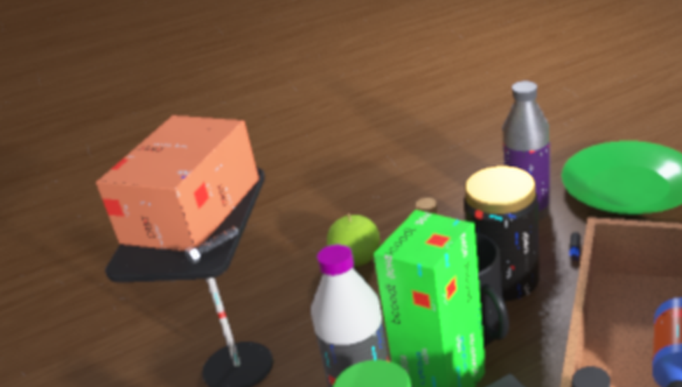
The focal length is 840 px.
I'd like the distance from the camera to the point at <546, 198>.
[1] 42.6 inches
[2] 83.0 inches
[1] 42.6 inches
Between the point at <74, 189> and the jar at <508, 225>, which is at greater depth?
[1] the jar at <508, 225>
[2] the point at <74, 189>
[2] the point at <74, 189>
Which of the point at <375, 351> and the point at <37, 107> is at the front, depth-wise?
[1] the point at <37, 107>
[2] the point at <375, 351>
[2] the point at <375, 351>
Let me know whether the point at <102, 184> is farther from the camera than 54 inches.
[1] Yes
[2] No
[2] No
